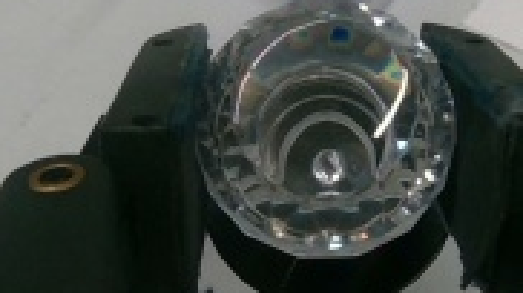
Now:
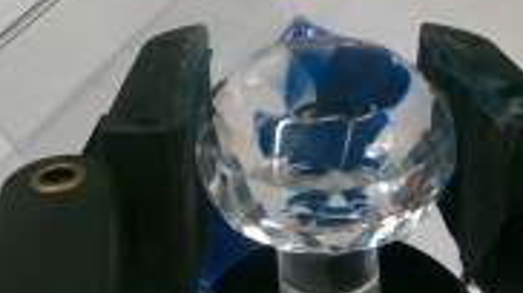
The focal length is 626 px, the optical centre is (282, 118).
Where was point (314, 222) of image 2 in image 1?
moved
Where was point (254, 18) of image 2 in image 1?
out of view
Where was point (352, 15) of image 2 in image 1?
out of view
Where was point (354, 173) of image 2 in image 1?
moved
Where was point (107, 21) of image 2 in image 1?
out of view
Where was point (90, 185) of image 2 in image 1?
on the gripper
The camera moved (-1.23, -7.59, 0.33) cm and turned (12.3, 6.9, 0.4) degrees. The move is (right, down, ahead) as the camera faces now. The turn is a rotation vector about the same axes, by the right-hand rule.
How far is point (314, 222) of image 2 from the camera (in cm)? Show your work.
In image 1: it moved, so can't triangulate
Estimated depth ≈ 8.4 cm
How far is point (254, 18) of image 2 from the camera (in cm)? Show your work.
In image 1: out of view, so can't triangulate
Estimated depth ≈ 28.7 cm
